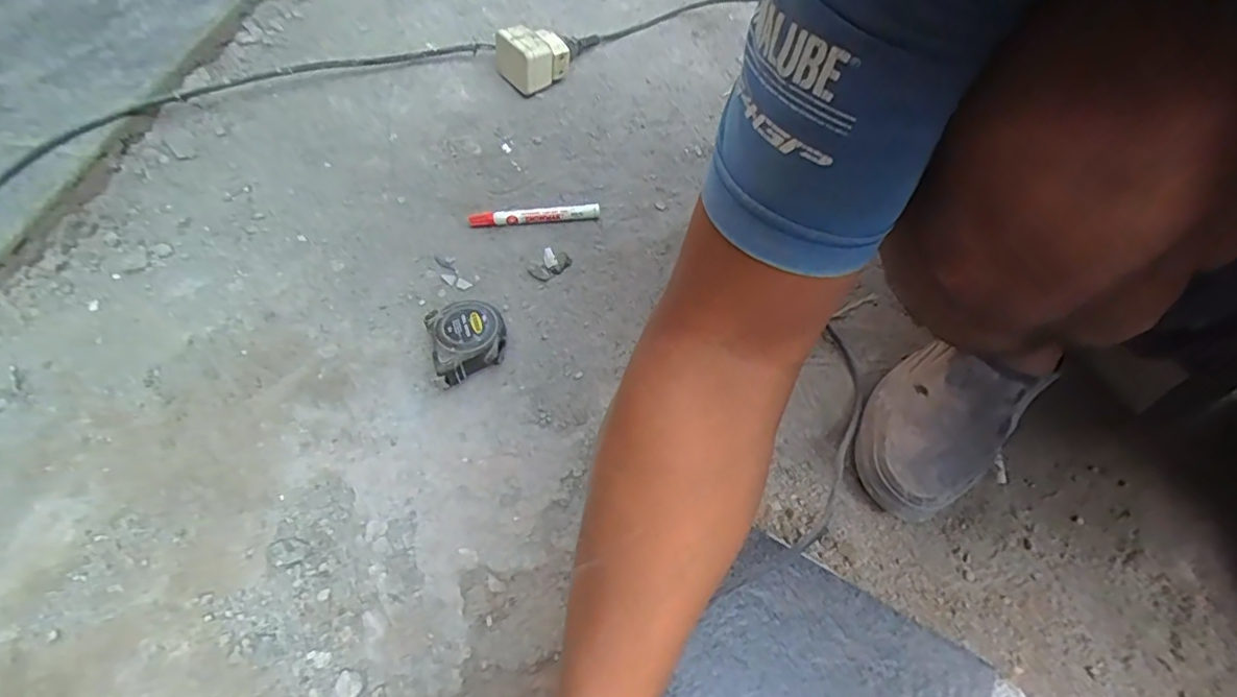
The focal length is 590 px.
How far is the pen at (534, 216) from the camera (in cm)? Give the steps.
Edge pixels: (468, 221), (601, 210)
Real span across the view ≈ 15.1 cm
Span in pixels = √((601 − 468)² + (221 − 210)²) = 133 px
Distance = focal length × real span ÷ span in pixels = 590 × 15.1 ÷ 133 = 67.0 cm
